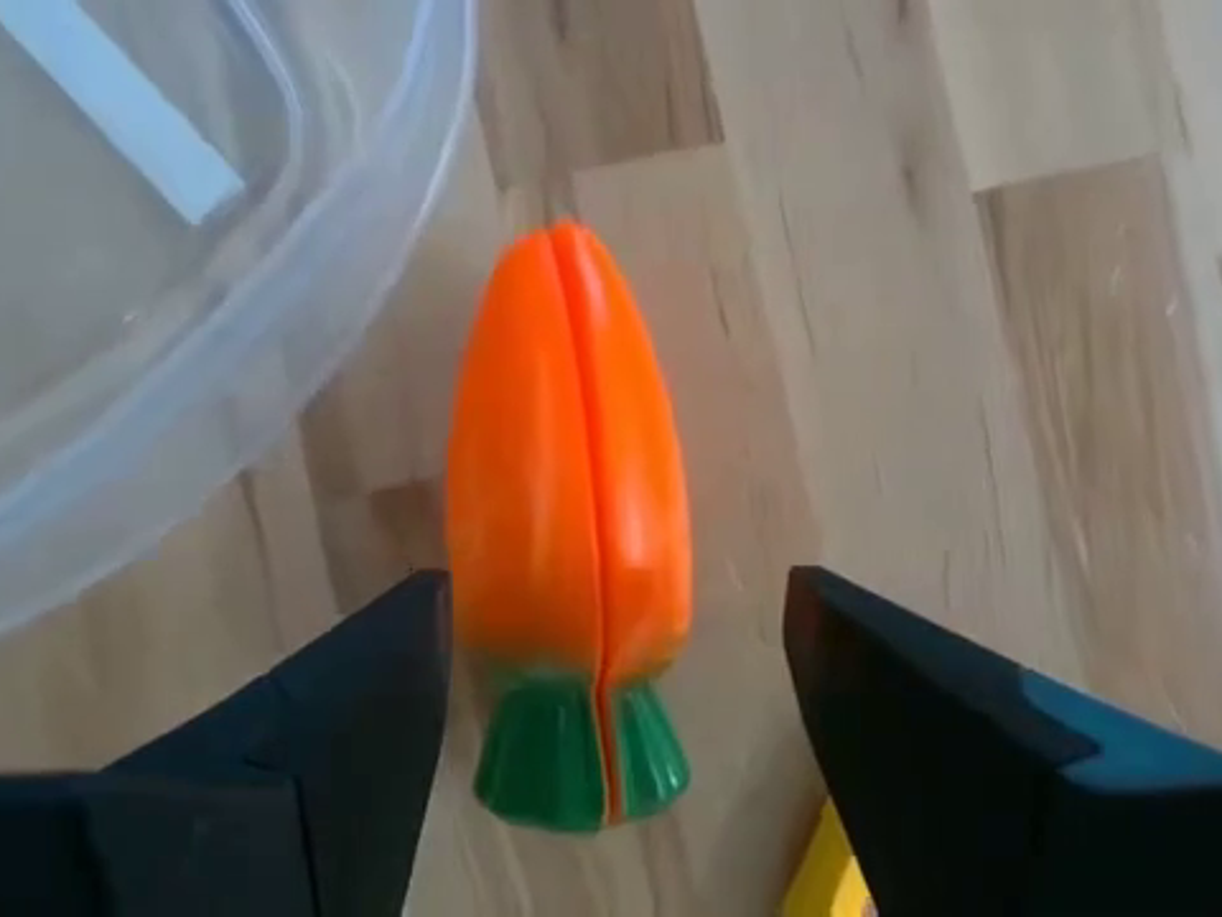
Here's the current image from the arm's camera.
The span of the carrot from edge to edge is 0.04 meters.
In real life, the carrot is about 0.09 meters long.
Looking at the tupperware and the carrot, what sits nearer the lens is the carrot.
